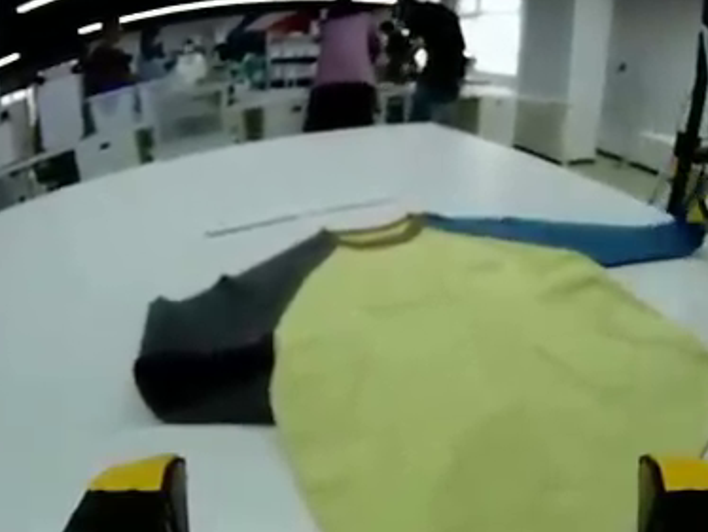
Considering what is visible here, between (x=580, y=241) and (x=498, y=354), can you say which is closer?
(x=498, y=354)

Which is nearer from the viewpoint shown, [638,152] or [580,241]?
[580,241]

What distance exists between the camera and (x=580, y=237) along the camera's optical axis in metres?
0.457

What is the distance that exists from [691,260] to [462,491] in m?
0.493

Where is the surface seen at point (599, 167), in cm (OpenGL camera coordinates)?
(268.2, 115.6, -378.7)

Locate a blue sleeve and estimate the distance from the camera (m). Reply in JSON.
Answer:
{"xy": [582, 239], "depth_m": 0.452}

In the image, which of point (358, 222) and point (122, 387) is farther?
point (358, 222)

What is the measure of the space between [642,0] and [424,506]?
5603 mm

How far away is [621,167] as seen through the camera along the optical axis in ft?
12.713

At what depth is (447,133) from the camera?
42.70 inches

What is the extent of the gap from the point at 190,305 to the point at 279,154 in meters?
0.610

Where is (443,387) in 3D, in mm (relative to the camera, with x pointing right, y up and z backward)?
(61, -84, -264)

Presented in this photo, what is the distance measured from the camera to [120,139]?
1.934 m

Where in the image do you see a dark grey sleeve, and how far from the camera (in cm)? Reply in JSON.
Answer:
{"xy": [212, 345], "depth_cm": 28.8}

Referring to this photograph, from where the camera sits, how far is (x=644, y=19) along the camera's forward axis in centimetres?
319.5

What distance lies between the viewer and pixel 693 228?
441mm

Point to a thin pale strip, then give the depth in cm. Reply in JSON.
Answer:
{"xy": [300, 214], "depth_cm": 56.3}

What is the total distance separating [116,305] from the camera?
382 millimetres

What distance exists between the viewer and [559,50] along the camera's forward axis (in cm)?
347.9

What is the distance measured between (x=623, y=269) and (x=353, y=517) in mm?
412
